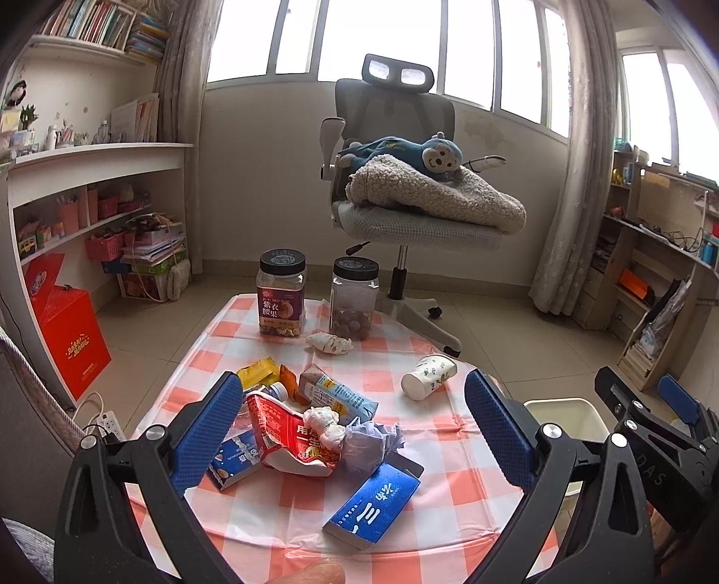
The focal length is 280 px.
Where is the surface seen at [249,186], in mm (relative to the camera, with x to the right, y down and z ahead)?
(-527, -564, 1254)

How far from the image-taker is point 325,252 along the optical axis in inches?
56.76

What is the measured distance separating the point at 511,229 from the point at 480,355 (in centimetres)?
52.4

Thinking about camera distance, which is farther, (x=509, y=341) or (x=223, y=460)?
(x=509, y=341)

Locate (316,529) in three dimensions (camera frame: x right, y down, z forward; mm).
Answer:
(-44, 268, 235)

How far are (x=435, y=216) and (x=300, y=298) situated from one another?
40.3 centimetres

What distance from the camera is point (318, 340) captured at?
21.06 inches

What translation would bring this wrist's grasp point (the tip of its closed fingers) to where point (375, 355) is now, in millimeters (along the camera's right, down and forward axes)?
(45, 82, 422)

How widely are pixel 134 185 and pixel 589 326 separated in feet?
9.104

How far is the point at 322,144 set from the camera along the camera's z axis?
0.788 m

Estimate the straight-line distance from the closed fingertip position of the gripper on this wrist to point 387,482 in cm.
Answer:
23.1

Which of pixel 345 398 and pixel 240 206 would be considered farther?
pixel 240 206

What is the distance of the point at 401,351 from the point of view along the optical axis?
1.868 feet

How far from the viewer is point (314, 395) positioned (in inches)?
15.29

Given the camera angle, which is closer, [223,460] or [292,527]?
[292,527]

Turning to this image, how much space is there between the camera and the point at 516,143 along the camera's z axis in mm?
1178

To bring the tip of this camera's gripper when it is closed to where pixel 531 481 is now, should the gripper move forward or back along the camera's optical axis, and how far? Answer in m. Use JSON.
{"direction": "back", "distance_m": 0.077}

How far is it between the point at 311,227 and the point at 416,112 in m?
0.768

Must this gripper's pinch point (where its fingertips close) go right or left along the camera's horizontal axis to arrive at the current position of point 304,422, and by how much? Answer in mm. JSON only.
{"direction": "left", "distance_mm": 64}

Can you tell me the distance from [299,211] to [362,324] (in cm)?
93.3

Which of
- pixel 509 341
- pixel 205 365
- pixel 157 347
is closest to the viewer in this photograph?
pixel 205 365

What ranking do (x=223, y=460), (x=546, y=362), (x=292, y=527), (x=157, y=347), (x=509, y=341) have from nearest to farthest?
(x=292, y=527) < (x=223, y=460) < (x=157, y=347) < (x=546, y=362) < (x=509, y=341)

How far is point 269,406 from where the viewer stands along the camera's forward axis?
30.9cm

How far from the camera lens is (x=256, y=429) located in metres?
0.282

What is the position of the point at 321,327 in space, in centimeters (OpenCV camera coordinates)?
(-7.4, 6.7, 61.9)

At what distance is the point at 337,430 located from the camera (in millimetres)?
313

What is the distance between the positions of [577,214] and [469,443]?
1381mm
